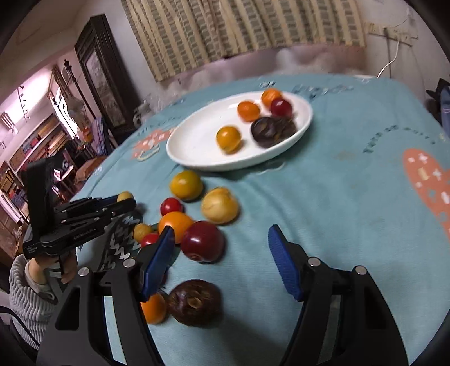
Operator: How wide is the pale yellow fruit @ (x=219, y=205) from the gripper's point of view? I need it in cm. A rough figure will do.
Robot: 3 cm
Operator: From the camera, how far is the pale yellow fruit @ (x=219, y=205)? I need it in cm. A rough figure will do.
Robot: 16 cm
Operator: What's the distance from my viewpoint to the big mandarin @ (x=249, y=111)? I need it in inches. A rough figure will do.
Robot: 12 in
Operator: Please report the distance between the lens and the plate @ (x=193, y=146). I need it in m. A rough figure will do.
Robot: 0.31 m
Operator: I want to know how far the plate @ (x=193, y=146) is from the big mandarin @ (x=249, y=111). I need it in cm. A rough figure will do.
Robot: 12 cm
